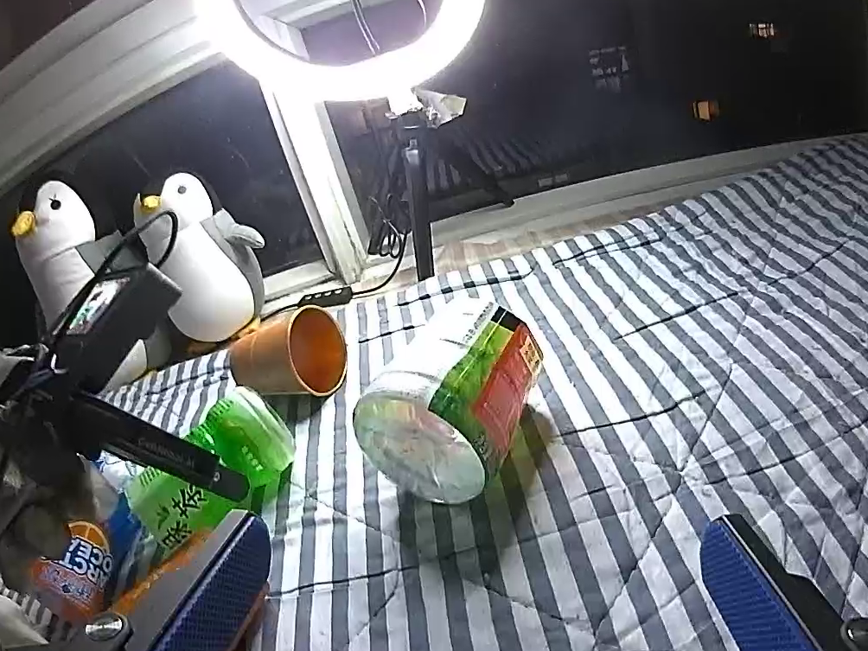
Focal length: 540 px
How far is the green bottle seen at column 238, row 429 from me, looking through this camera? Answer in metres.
Roughly 0.324 metres

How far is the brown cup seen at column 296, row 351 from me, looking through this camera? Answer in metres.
Roughly 0.421 metres

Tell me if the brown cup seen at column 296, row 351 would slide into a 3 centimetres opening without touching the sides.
No

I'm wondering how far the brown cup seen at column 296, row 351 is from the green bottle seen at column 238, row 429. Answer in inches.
Roughly 4.3 inches

